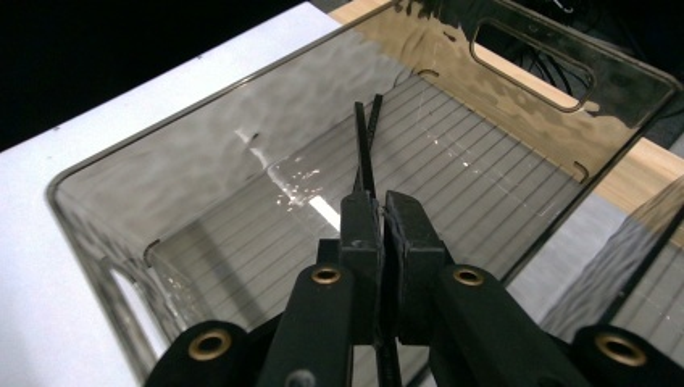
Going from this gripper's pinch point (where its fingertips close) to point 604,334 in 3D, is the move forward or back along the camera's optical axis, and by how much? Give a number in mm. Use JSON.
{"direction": "back", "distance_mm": 57}

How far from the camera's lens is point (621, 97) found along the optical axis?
0.193 m

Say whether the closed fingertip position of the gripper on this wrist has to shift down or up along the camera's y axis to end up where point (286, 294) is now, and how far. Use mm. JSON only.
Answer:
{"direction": "down", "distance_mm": 50}

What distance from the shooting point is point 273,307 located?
19.4cm

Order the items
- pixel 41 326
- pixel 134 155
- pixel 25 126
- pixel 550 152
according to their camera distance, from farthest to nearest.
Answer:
pixel 25 126, pixel 550 152, pixel 41 326, pixel 134 155

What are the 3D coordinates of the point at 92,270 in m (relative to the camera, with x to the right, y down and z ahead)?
(-0.094, 0.029, 0.132)

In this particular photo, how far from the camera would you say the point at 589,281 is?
0.584ft

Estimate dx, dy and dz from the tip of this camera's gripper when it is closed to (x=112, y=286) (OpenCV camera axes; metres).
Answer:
(-0.099, 0.030, 0.024)

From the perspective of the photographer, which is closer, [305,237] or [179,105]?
[305,237]

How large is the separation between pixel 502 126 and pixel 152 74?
31.6 cm

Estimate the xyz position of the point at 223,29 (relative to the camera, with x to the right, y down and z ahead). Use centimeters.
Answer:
(-11.9, -16.4, 35.0)

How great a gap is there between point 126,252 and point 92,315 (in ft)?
0.159

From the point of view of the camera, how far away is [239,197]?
0.759 ft

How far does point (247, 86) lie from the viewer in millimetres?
188

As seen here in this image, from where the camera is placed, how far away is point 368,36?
22.7 cm

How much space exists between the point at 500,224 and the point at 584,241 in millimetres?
48

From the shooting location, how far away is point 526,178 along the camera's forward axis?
23.2 centimetres

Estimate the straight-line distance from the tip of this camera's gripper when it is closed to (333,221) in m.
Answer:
0.108

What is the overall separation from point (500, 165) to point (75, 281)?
278 millimetres

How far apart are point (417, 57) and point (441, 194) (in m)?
0.120

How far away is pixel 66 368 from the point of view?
0.183m

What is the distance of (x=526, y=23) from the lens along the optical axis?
211 mm

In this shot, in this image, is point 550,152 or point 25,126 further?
point 25,126

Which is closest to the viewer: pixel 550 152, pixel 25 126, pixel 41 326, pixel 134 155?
pixel 134 155

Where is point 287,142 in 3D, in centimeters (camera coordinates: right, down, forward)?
(-3.6, -3.4, 23.7)

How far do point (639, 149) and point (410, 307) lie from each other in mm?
254

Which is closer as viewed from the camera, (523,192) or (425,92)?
(523,192)
